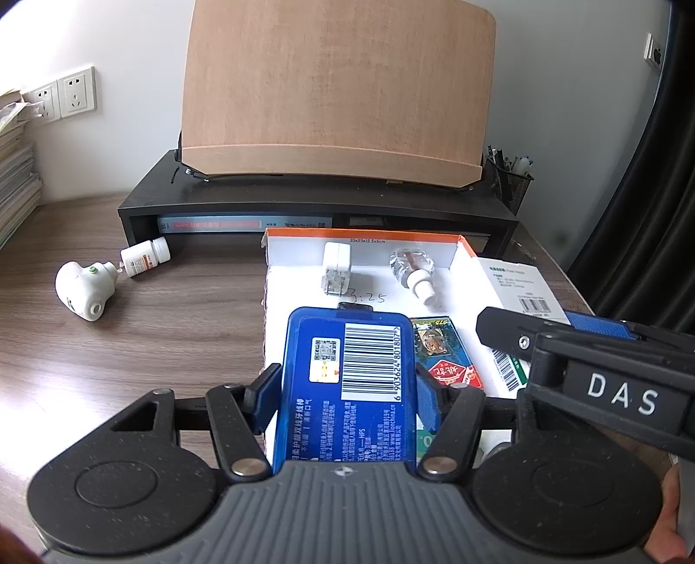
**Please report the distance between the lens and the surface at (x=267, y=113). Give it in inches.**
12.9 in

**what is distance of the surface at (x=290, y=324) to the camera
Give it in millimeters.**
138 mm

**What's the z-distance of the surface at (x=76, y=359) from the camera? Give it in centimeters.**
23.1 cm

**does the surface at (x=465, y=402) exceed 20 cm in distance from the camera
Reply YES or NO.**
NO

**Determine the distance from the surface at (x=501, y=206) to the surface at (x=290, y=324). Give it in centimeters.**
38.3 cm

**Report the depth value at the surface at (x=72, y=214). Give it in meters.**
0.407 m

